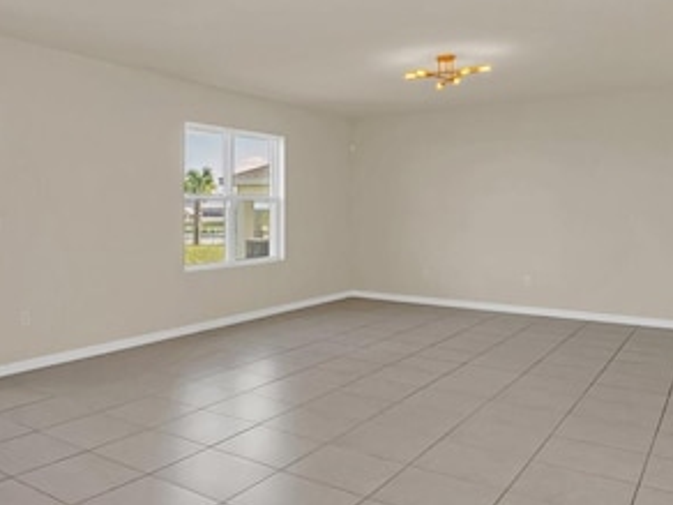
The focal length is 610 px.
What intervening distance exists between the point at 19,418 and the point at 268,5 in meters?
3.19

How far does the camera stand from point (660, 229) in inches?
301

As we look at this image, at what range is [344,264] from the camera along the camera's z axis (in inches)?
371

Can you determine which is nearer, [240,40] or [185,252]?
[240,40]

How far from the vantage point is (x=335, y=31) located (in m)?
4.82

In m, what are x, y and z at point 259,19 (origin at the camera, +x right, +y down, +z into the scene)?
(-0.60, -1.71, 4.40)

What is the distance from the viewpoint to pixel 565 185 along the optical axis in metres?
8.03

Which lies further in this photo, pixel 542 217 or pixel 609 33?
pixel 542 217

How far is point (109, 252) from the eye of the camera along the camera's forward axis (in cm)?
544

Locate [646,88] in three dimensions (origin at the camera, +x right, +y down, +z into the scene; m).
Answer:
(3.30, -1.84, 7.58)

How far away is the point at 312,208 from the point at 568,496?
19.2ft

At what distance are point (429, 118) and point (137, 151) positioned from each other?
14.7ft

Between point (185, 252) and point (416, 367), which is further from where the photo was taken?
point (185, 252)

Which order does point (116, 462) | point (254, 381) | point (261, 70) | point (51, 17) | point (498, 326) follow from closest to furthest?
point (116, 462) → point (51, 17) → point (254, 381) → point (261, 70) → point (498, 326)

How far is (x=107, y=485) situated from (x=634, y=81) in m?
6.71

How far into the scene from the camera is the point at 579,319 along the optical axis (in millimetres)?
8002

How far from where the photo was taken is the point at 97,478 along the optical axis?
2.92 meters

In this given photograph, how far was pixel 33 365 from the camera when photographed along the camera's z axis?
4.75 metres

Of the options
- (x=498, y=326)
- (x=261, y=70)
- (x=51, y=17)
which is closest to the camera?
(x=51, y=17)

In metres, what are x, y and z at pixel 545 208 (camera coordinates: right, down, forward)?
(2.42, -0.56, 8.17)

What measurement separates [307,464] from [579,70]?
500cm

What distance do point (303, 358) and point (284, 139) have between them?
3.42m

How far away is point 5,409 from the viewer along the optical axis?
3.79m
